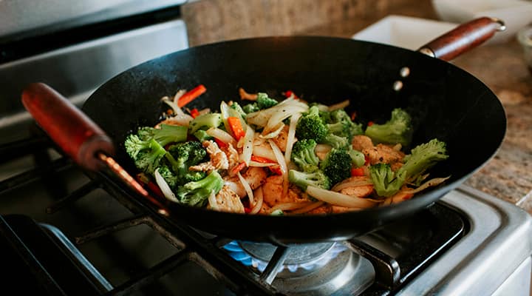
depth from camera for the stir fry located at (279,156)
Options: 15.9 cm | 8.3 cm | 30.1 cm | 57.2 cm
57.2 cm

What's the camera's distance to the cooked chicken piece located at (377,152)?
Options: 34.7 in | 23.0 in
23.0 in

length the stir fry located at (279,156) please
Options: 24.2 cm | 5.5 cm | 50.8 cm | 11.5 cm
24.2 cm

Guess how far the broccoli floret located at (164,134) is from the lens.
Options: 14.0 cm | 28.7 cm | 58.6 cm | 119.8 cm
58.6 cm

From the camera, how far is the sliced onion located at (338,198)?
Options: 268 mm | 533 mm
533 mm

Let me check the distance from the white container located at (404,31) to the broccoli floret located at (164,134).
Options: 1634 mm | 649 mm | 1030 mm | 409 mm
409 mm

